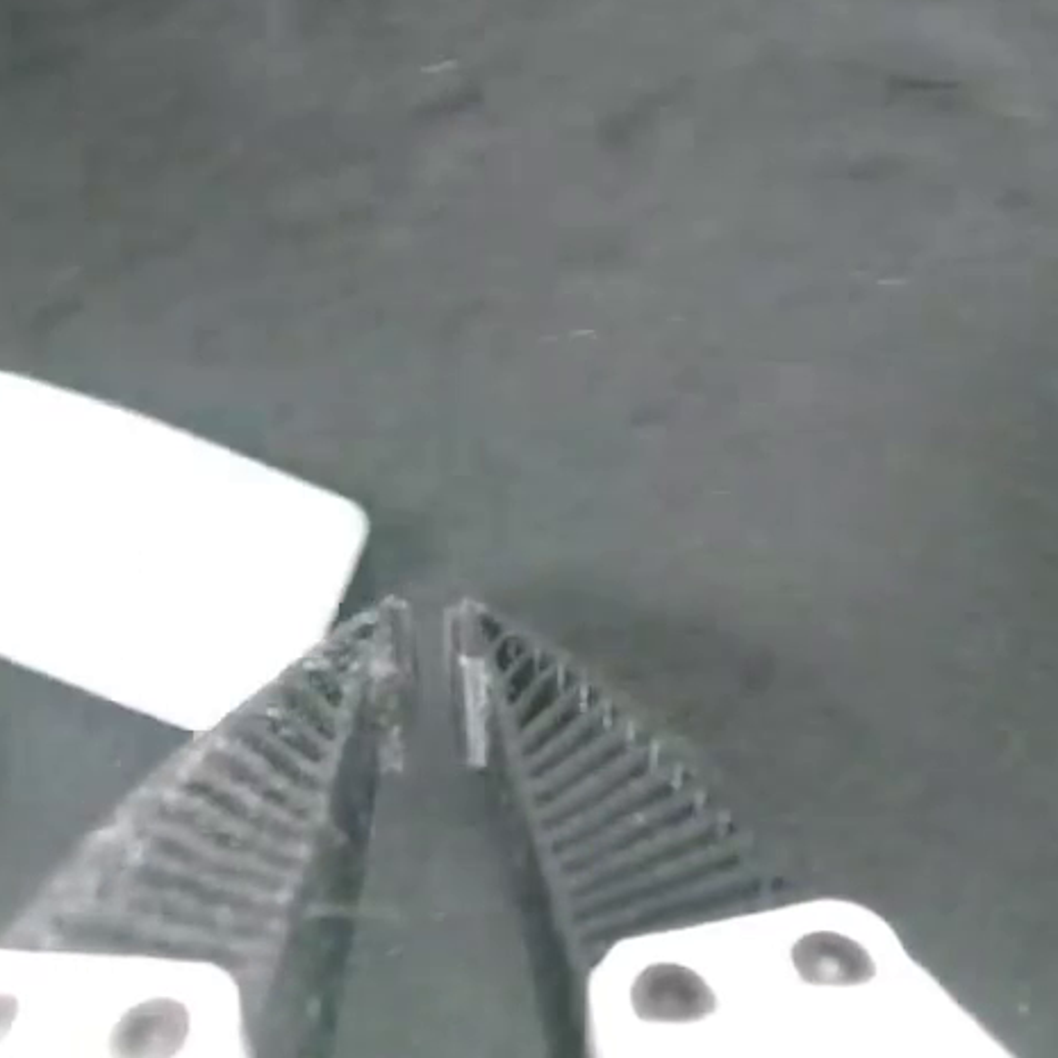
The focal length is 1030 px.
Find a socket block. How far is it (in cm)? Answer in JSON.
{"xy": [112, 547], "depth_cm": 12.6}
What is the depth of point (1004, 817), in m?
0.15
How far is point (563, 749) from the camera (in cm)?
10.1
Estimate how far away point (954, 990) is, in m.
0.15
